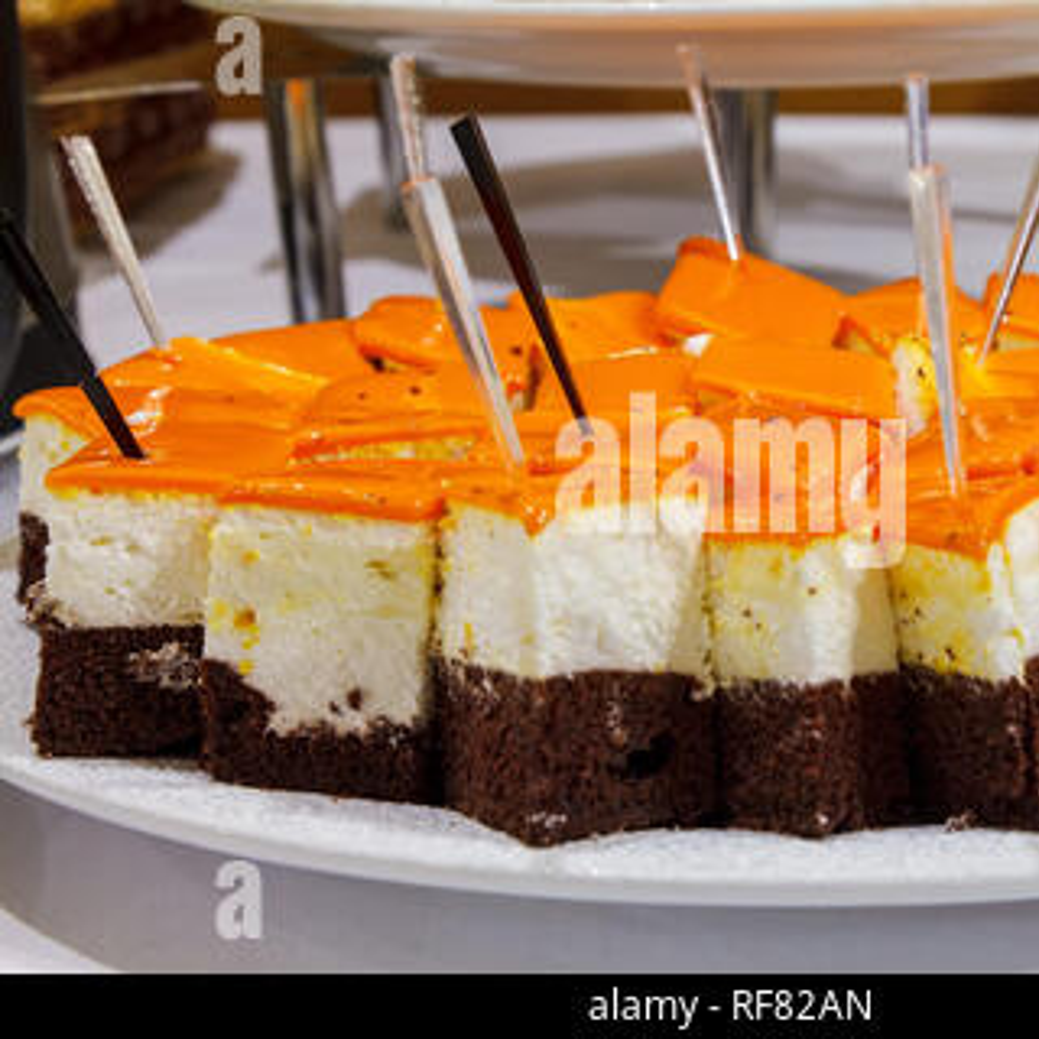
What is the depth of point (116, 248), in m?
0.487
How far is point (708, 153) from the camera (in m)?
0.558
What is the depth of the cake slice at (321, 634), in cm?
44.3
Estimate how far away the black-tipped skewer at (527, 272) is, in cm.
43.1
